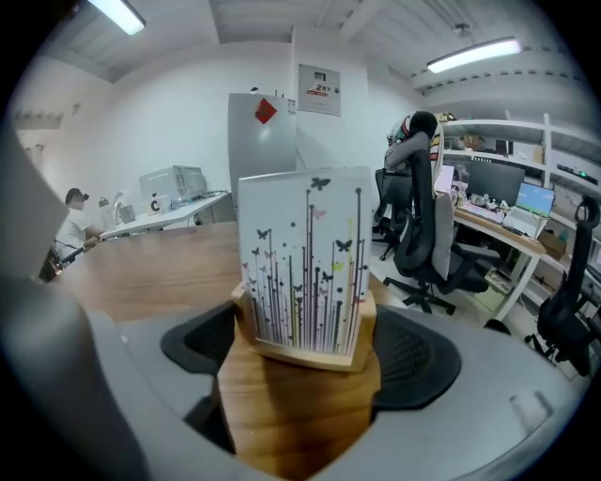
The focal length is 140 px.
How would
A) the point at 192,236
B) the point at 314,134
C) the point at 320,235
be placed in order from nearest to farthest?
the point at 320,235
the point at 192,236
the point at 314,134

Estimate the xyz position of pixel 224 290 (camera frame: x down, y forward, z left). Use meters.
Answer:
(0.074, 0.181, 0.111)

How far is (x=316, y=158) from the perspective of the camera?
1426 millimetres

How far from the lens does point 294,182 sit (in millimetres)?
73

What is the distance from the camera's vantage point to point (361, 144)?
58.45 inches

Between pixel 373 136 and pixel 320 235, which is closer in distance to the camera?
pixel 320 235

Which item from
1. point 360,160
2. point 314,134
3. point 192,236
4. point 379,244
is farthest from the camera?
point 379,244

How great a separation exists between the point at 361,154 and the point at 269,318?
196.3cm

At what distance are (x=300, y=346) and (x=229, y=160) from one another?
3.734ft

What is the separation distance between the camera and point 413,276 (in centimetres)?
69.4

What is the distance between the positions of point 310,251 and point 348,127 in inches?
75.12

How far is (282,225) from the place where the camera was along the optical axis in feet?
0.255

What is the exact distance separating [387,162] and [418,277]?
0.674m

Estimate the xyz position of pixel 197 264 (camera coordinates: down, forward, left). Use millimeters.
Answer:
(50, 235, 202)

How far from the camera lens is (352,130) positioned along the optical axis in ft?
4.545

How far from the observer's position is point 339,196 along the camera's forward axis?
7.0 centimetres

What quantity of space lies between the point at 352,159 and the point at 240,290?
73.61 inches

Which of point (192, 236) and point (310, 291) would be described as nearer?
point (310, 291)

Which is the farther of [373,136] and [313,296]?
[373,136]

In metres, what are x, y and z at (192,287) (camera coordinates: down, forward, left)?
(0.075, 0.181, 0.169)

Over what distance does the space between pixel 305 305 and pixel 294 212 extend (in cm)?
5.5

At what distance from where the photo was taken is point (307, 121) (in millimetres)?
1241

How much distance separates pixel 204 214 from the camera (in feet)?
4.197
